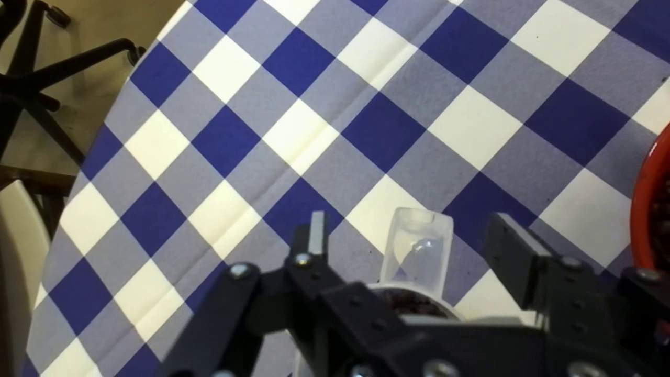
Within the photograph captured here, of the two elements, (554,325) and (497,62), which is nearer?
(554,325)

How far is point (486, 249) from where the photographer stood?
6.48 inches

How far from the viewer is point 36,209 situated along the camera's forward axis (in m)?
0.711

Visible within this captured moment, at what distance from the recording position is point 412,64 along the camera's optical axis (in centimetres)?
26.9

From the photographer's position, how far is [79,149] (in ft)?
3.974

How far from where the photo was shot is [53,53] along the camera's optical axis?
49.91 inches

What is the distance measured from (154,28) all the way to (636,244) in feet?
4.364

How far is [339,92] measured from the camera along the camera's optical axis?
0.913ft

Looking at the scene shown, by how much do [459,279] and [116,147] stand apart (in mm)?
282

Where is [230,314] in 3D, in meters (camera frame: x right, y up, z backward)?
(-0.025, -0.031, -0.094)

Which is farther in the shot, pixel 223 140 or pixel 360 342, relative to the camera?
pixel 223 140

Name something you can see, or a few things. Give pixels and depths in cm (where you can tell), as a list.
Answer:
- orange bowl (641, 209): 17.2 cm
- plastic cup (416, 257)

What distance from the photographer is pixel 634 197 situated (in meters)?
0.175

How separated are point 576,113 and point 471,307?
13.6cm

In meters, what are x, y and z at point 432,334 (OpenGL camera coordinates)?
(0.023, -0.034, -0.089)

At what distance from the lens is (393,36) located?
27.6 centimetres

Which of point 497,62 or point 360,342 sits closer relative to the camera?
point 360,342

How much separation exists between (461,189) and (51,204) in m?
0.834
